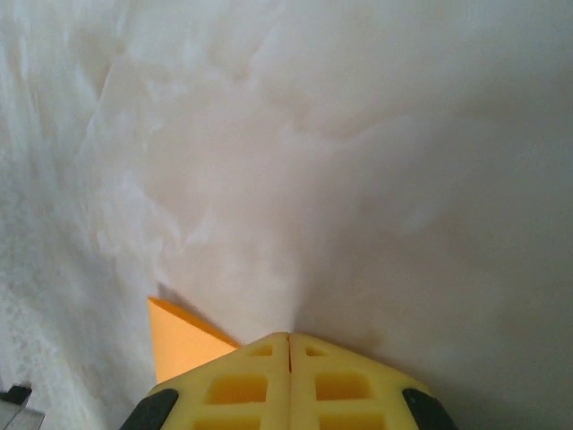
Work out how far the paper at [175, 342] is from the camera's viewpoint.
5.1 in
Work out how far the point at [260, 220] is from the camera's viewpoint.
3.7 in
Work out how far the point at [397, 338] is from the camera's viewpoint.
2.9 in
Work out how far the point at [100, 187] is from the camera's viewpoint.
6.4 in
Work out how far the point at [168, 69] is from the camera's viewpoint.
4.3 in
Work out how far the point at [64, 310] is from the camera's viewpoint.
9.7 in
